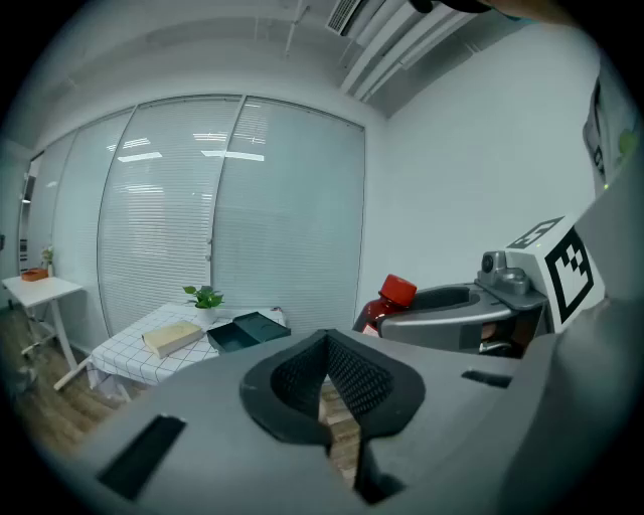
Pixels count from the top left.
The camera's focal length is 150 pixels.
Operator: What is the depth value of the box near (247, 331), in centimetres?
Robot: approx. 54.4 centimetres
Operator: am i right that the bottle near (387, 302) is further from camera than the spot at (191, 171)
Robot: no
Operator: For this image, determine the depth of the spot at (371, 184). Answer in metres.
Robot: approx. 1.189 metres
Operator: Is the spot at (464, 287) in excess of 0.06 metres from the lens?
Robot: yes
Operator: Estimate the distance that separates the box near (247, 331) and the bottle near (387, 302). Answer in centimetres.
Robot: approx. 61.1 centimetres
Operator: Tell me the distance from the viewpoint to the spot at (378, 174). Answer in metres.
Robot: approx. 1.208 metres
